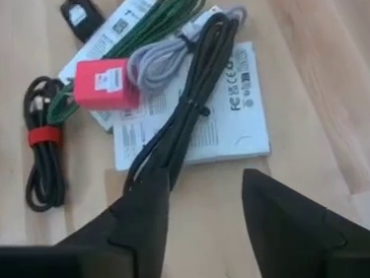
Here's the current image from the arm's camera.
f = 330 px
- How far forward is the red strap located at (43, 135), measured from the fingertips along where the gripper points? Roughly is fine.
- Approximately 17 centimetres.
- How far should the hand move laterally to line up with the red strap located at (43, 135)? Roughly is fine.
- Left 13 centimetres.
